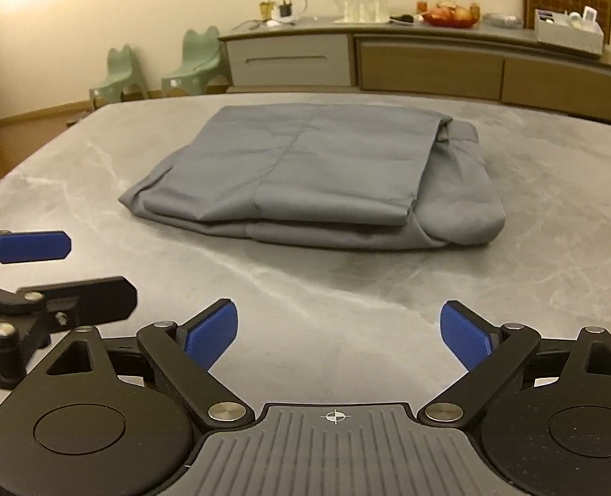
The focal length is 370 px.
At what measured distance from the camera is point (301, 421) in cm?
6.0

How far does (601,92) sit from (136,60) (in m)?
2.500

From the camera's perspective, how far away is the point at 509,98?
3.790 ft

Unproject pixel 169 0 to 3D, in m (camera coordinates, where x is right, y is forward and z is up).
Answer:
(-0.808, 1.640, 1.386)

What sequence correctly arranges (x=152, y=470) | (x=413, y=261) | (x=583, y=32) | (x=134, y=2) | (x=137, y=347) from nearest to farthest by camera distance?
(x=152, y=470)
(x=137, y=347)
(x=413, y=261)
(x=583, y=32)
(x=134, y=2)

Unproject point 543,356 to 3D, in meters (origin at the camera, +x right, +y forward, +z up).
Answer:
(0.059, 0.075, -0.028)

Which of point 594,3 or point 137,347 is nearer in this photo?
point 137,347

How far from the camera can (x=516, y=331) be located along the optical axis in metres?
0.084

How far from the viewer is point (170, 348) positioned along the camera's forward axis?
8.3 cm

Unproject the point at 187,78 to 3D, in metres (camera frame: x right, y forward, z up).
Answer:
(-0.623, 1.682, 0.860)

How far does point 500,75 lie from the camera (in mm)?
1118

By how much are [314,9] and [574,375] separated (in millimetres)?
1852

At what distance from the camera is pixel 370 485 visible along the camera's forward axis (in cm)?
4.7

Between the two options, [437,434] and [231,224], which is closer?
[437,434]

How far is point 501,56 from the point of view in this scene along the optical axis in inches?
42.48

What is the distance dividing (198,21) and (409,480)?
7.128 ft

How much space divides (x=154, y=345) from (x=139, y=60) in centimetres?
245.9

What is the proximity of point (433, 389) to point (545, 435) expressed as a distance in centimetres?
16.1

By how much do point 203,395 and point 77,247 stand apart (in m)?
0.354

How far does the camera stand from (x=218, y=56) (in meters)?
1.741

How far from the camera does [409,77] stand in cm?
126.8

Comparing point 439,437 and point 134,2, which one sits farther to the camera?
point 134,2

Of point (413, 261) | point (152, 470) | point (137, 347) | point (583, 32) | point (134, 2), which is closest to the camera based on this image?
point (152, 470)
